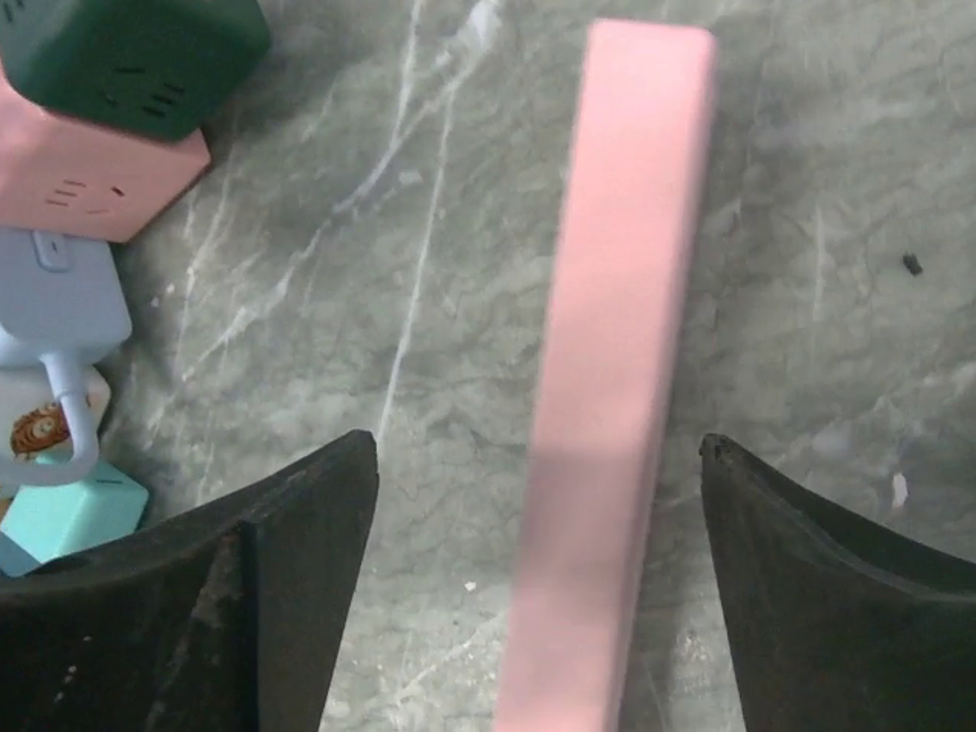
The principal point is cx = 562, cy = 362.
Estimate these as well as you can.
- from the fingertips to the teal plug, what's the x, y, z offset in cm? axes are x right, y up, z backward.
= (-17.8, -3.9, -9.1)
- Find the displacement vector from the gripper fingertips to the pink socket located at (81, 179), in cm, with components along the camera axes, x right, y up, z backward.
= (-16.4, 8.4, -8.2)
